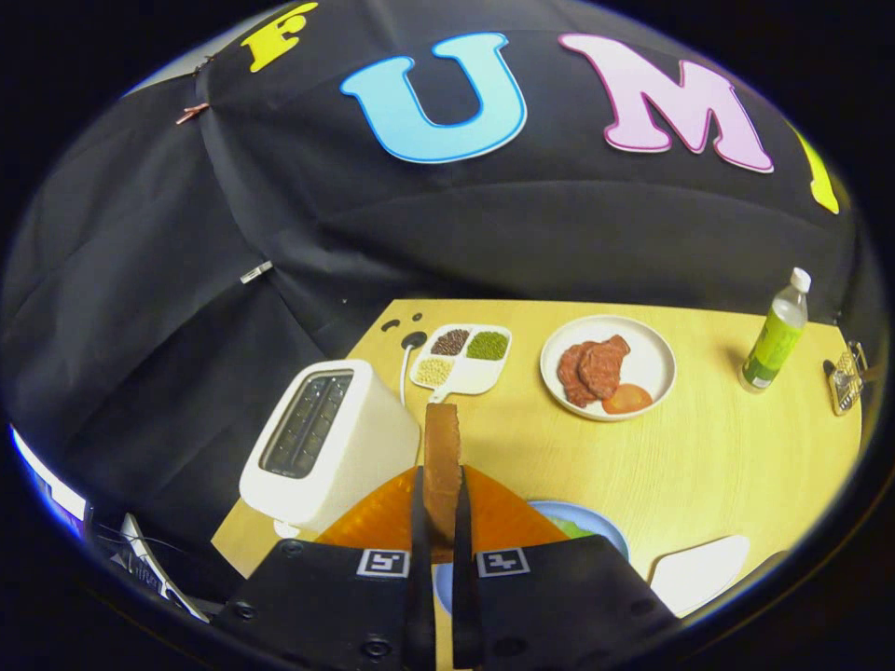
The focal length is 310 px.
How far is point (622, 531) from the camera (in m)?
0.232
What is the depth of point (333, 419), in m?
0.276
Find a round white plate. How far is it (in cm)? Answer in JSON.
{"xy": [650, 366], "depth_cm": 38.8}
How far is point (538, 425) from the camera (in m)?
0.386
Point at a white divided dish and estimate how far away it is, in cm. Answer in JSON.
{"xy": [472, 378], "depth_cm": 46.7}
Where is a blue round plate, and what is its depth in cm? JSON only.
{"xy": [555, 509], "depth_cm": 26.8}
